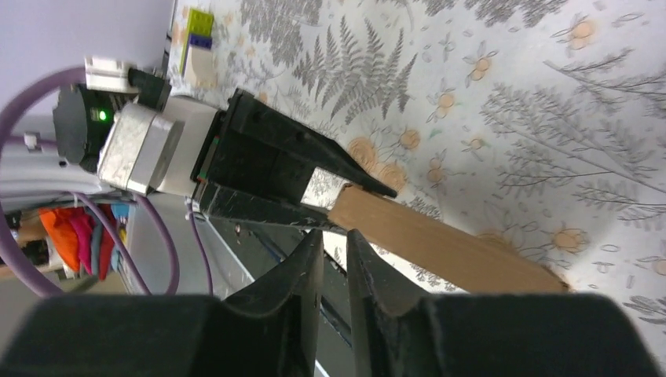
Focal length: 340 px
Q1. Compute the depth of the surface at (152, 283) in camera coordinates. In inches, please.
A1. 29.9 in

Q2. how far the surface at (152, 283) from the surface at (573, 112)
In inches, please.
A2. 32.5 in

Q3. Is the surface at (481, 288) less than 3 in from the camera?
A3. no

